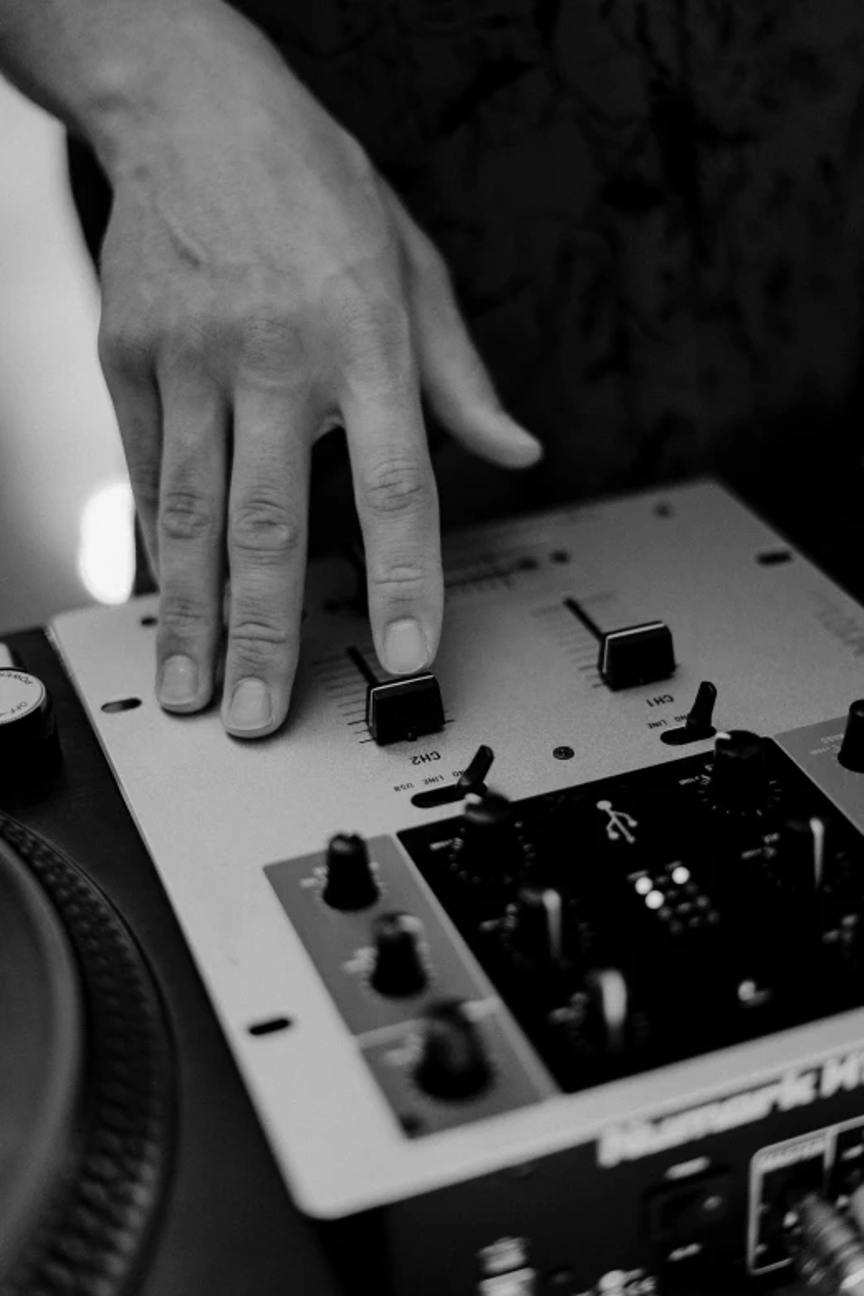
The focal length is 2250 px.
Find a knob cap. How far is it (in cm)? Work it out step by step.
Pixel: (452, 1055)
Edge pixels: (446, 1000), (457, 1099)
Size in pixels = √((457 - 446)² + (1099 - 1000)²) = 100 px
Physical size ≈ 1.8 cm
Depth = focal length · physical size / size in pixels = 2250 · 1.8 / 100 = 40.5 cm
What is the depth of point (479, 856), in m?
0.448
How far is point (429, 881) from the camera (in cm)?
45.2
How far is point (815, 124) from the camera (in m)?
0.606
